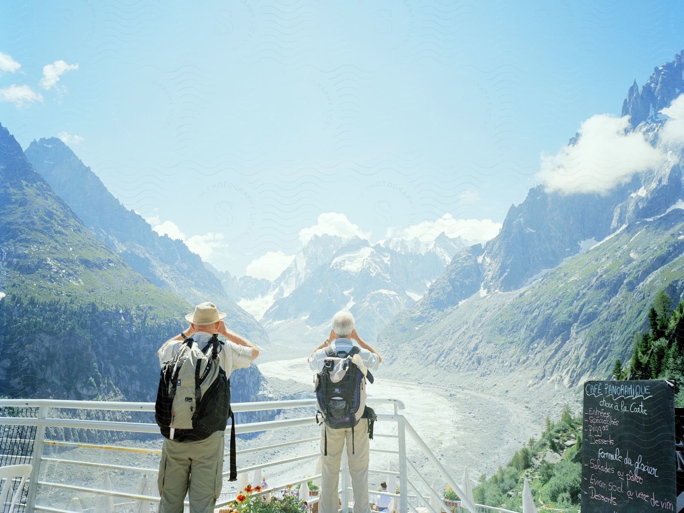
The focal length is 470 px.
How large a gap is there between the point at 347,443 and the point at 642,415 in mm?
2309

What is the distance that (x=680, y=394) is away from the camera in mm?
36031

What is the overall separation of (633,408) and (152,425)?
3584 mm

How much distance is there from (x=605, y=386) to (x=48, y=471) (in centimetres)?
477

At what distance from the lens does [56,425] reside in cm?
341

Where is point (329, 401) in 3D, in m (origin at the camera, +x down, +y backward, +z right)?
(1.13, -3.61, -0.10)

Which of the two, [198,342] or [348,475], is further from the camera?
[348,475]

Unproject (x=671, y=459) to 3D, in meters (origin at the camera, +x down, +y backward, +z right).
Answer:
(1.44, -3.30, 2.33)

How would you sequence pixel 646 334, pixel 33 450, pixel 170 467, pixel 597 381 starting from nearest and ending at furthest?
pixel 170 467, pixel 33 450, pixel 597 381, pixel 646 334

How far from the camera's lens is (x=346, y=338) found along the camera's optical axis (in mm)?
3836

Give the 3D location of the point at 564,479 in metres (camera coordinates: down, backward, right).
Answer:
(32.38, -67.50, 32.27)

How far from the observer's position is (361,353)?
12.4 feet

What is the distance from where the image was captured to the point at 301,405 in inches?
151

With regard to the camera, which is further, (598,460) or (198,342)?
(598,460)

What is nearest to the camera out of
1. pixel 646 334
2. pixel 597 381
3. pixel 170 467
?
pixel 170 467

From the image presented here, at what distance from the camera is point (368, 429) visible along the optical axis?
3816 mm

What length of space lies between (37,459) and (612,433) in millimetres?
4525

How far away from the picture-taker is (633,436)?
367cm

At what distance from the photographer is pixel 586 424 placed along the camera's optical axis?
423cm

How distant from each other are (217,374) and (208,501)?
79cm

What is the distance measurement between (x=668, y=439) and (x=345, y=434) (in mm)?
2360

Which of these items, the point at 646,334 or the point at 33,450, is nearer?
the point at 33,450

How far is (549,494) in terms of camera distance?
223 ft
